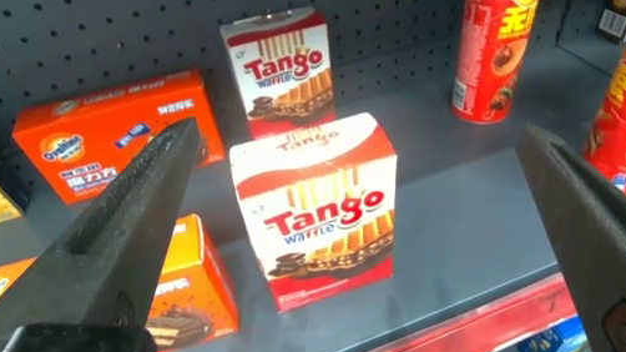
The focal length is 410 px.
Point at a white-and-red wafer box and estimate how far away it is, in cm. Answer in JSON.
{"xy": [313, 174], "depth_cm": 24.0}
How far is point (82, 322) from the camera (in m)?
0.065
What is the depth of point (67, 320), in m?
0.064
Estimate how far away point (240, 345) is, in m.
0.309
